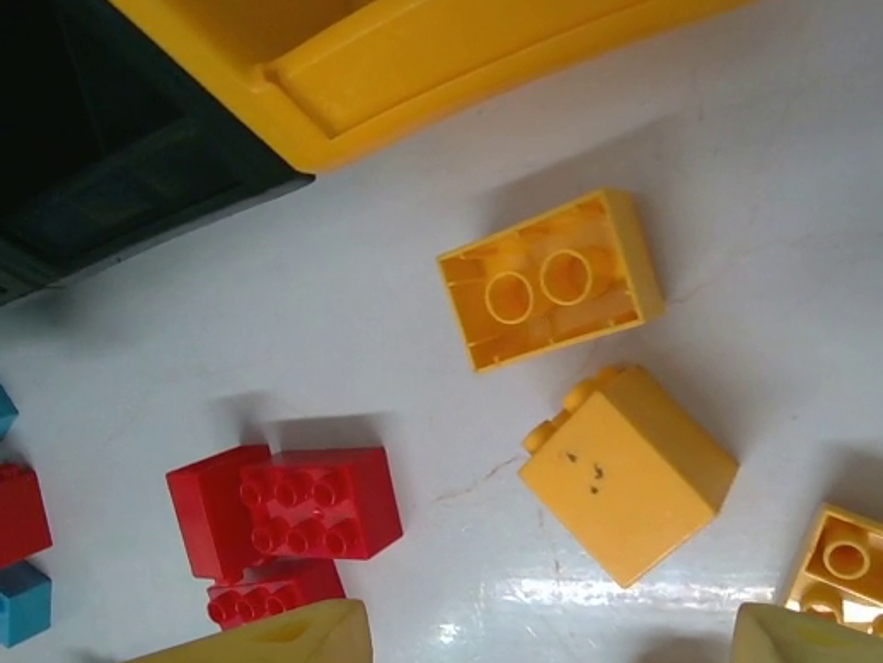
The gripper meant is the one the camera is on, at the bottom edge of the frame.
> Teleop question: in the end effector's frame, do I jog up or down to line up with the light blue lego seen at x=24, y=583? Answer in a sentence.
For pointing at the light blue lego seen at x=24, y=583, the required vertical shift in the tool frame is down.
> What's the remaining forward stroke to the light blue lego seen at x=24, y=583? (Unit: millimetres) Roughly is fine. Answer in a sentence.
Moving straight along its axis, the tool tip reaches the level of the light blue lego seen at x=24, y=583 after 176 mm.
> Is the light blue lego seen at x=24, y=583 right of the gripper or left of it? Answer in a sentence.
To bring the tool in line with the light blue lego seen at x=24, y=583, nudge it left.
